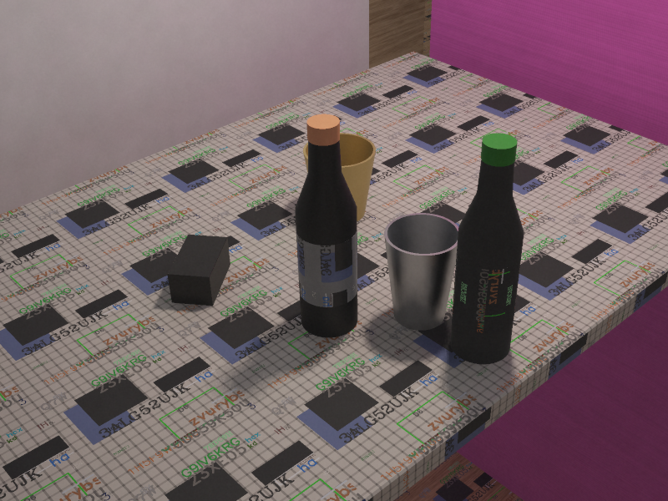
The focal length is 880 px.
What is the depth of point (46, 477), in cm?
76.1
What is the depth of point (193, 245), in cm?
98.0
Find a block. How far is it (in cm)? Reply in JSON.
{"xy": [199, 270], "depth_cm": 94.2}
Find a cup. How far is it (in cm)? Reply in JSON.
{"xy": [421, 272], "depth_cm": 85.9}
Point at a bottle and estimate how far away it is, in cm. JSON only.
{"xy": [488, 259], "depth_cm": 79.6}
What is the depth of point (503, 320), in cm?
84.1
